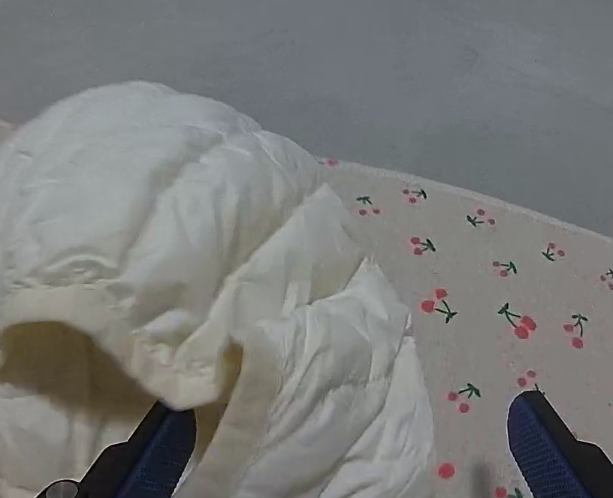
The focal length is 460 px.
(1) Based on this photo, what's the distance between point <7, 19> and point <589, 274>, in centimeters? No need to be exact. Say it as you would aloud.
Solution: sixty-five centimetres
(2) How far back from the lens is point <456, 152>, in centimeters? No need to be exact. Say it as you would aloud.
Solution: twenty-four centimetres
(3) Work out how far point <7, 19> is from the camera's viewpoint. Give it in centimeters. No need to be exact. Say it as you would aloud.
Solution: forty-four centimetres
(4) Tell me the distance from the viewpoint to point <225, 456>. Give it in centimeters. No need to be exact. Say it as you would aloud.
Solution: ten centimetres
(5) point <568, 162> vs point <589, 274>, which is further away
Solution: point <568, 162>
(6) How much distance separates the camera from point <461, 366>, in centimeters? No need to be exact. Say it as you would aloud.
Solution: sixteen centimetres
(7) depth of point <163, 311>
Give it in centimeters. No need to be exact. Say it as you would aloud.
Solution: ten centimetres
